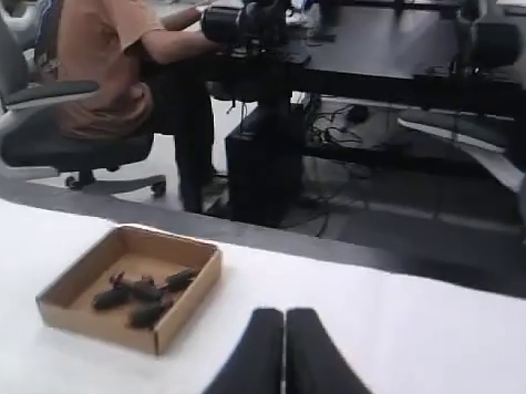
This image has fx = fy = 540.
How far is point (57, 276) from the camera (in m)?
0.66
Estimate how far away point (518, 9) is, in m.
1.94
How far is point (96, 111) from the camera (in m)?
1.69
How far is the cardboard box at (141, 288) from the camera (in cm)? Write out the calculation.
Real size ~ 16.0 cm
Opposite edges: (68, 268), (198, 304)
Apparent size = sqrt((198 - 68)**2 + (304 - 268)**2) = 135 px
Depth = focal length * real size / apparent size = 540 * 16.0 / 135 = 64.0 cm
